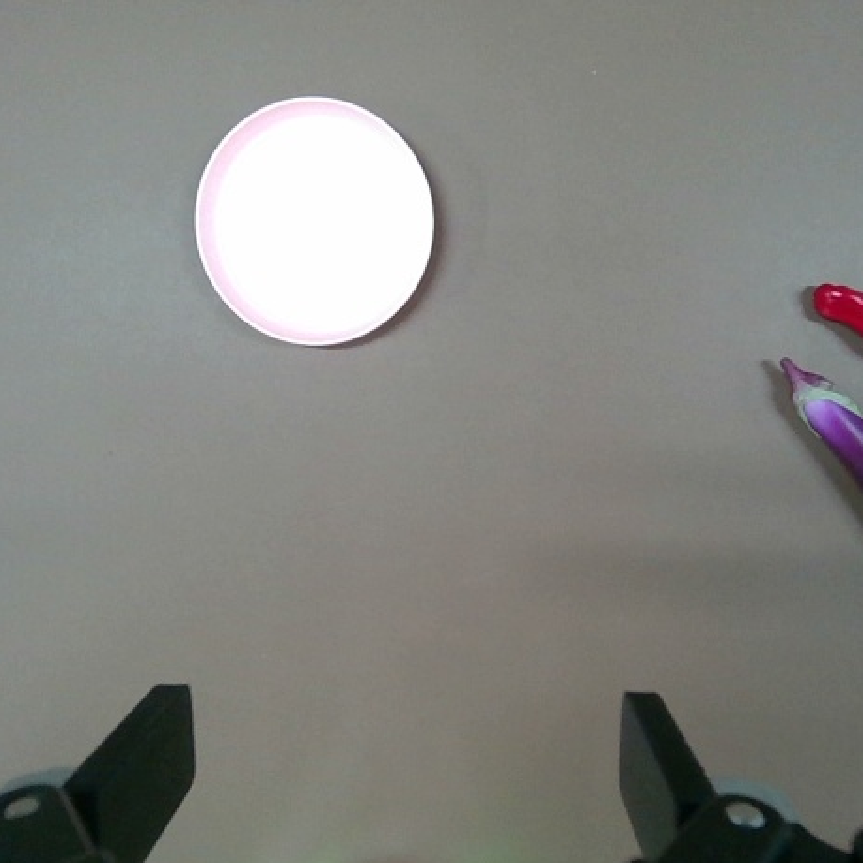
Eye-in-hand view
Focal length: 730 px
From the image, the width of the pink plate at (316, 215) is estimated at 0.20 m.
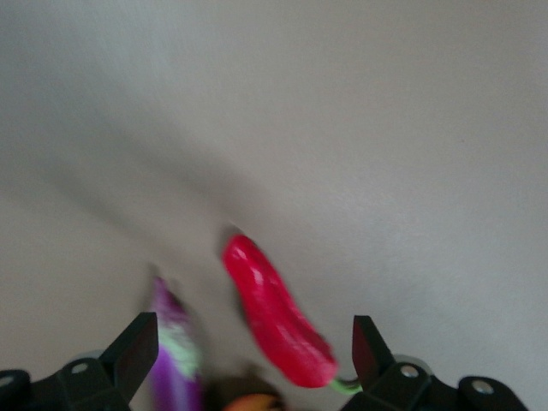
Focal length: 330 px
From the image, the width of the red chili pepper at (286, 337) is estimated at 0.04 m.
